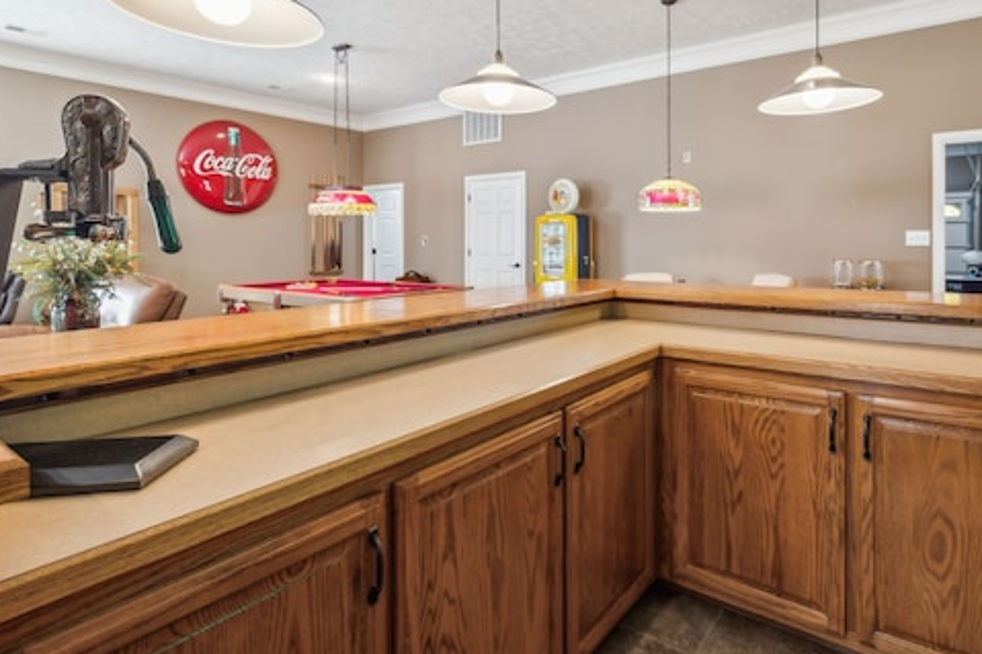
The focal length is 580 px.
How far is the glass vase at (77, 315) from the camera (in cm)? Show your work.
Opposite edges: (49, 315), (99, 315)
Actual size ≈ 29.3 cm
Size in the image = 99 − 49 = 50 px
Distance = focal length × actual size / size in the image = 580 × 29.3 / 50 = 339.9 cm
